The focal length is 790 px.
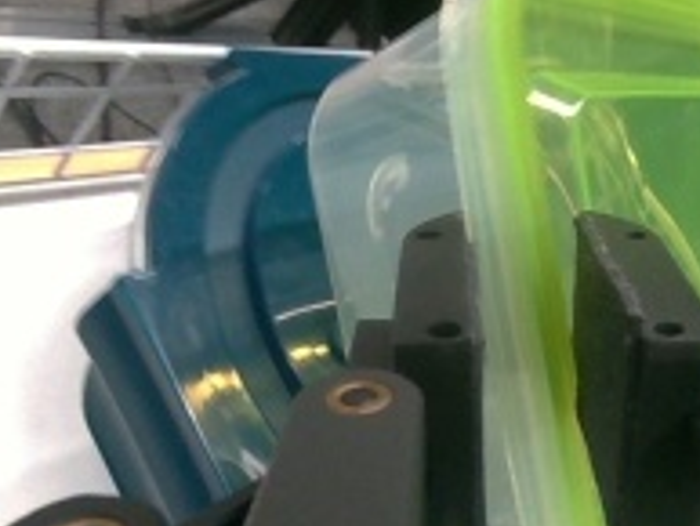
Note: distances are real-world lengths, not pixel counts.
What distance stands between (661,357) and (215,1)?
153.8 cm

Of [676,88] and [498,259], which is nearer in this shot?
[498,259]

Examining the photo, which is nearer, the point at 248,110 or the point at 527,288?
the point at 527,288

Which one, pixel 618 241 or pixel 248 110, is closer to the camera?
pixel 618 241

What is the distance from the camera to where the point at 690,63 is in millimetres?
185

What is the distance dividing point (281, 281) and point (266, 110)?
0.048 m

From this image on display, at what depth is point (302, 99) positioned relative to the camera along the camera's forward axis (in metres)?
0.197

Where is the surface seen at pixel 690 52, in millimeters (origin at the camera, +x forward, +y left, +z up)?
(184, -83, 52)

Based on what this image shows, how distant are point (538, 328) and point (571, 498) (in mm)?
24

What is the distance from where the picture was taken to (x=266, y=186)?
0.569 feet

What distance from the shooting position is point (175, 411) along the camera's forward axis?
14.0 cm

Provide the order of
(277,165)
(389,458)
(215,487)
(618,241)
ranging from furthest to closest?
1. (277,165)
2. (215,487)
3. (618,241)
4. (389,458)

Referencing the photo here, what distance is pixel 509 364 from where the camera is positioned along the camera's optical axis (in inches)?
4.02

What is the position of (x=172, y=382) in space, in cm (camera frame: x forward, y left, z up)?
(13.9, 2.9, -2.0)

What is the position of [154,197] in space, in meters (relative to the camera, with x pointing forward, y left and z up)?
(0.158, 0.036, 0.012)

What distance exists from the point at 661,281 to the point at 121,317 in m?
0.094

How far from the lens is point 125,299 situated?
14.3 cm

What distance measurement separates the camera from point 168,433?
143mm

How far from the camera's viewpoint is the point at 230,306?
152 millimetres

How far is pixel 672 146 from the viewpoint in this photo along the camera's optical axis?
7.36 inches

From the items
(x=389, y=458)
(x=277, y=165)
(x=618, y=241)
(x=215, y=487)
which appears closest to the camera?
(x=389, y=458)

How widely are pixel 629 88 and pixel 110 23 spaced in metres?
1.390

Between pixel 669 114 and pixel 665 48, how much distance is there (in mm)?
15
